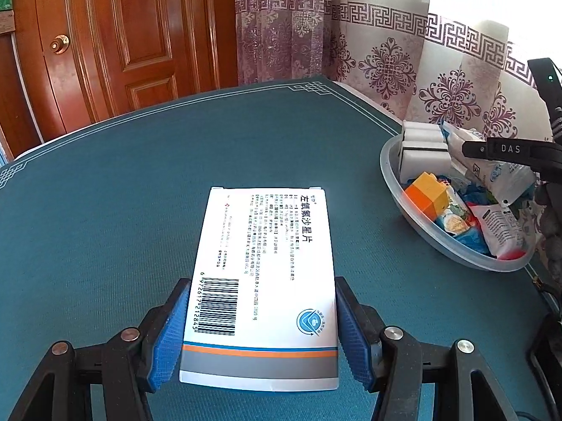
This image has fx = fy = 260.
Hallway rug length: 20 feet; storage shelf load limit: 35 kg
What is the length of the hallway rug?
20 feet
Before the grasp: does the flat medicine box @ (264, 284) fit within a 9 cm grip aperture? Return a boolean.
True
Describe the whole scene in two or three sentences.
A black two-fingered gripper with blue pads reaches over a dark teal tabletop and is positioned around a white box printed with Chinese text. To the right, a bowl holds an assortment of small packages, with part of another black robotic device beside it. A brown wooden door and a patterned curtain are in the background.
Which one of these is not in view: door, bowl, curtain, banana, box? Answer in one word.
Banana
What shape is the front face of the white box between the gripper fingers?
Rectangular
